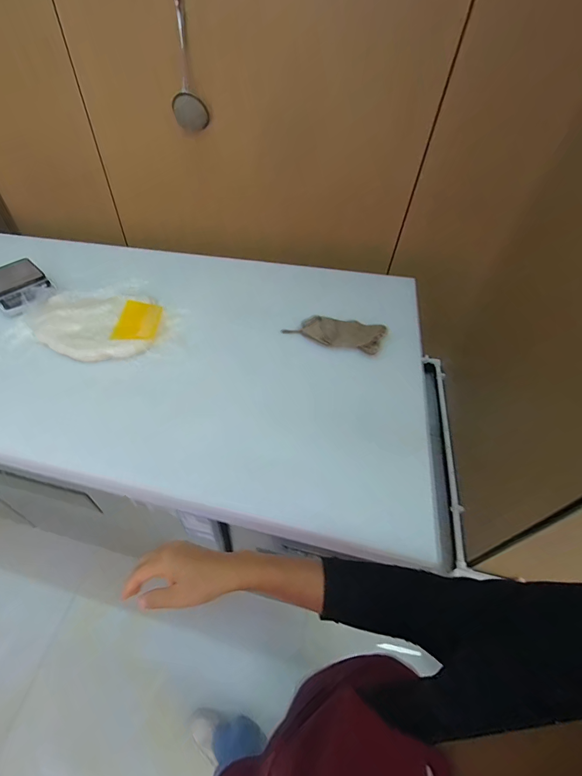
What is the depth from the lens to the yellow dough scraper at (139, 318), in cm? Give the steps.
Edges: (110, 338), (162, 307)
Physical size across the view ≈ 15.2 cm
Size in pixels = √((162 − 110)² + (338 − 307)²) = 61 px
Focal length ≈ 350 px
Depth = focal length × physical size ÷ size in pixels = 350 × 15.2 ÷ 61 = 87.2 cm
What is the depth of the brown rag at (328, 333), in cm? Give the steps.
Edges: (282, 330), (381, 344)
Physical size across the view ≈ 24.5 cm
Size in pixels = √((381 − 282)² + (344 − 330)²) = 100 px
Depth = focal length × physical size ÷ size in pixels = 350 × 24.5 ÷ 100 = 85.8 cm
